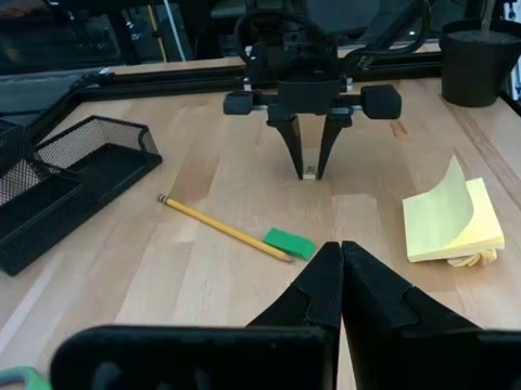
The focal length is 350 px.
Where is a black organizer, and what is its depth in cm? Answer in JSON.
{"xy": [32, 190], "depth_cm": 38.7}
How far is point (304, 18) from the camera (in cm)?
29.2
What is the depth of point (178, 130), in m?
0.525
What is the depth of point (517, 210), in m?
0.353
